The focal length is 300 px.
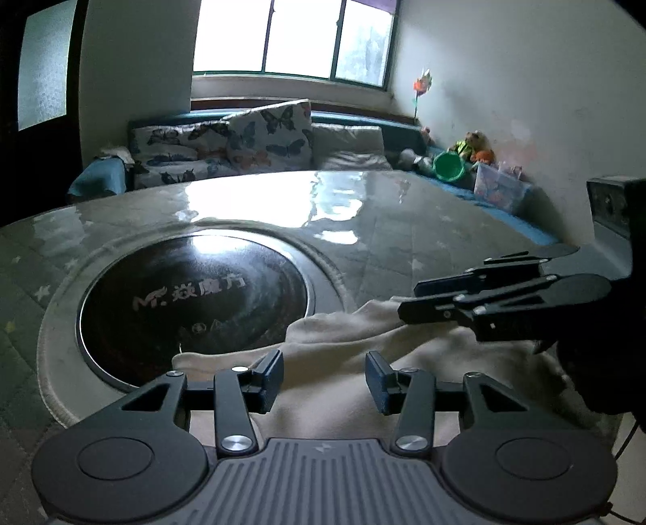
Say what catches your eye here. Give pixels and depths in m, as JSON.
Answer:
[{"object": "table", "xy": [423, 242], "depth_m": 0.414}, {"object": "green bucket", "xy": [448, 166], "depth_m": 2.063}, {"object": "round dark hotplate", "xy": [194, 294], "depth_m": 0.274}, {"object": "cream garment", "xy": [342, 343], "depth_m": 0.211}]

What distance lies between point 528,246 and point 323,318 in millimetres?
480

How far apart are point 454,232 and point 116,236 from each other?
51.9 centimetres

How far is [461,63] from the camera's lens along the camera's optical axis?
1898mm

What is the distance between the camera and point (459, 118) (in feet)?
7.049

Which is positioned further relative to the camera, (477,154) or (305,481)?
(477,154)

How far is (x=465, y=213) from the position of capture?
0.564 meters

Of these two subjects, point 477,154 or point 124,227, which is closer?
point 124,227

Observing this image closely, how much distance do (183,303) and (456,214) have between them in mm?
511

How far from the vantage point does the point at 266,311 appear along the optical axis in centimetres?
26.6

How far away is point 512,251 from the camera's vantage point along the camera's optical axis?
447mm

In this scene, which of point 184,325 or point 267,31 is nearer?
point 184,325

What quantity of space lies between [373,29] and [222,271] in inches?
135.36

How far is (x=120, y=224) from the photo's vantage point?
0.366 meters

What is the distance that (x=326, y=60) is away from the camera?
239.4 centimetres

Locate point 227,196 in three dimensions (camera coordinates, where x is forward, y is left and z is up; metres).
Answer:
(0.475, 0.168, 0.149)

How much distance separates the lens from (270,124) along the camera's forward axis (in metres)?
1.677

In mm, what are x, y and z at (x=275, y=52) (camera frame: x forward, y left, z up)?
(2151, 479, 2157)
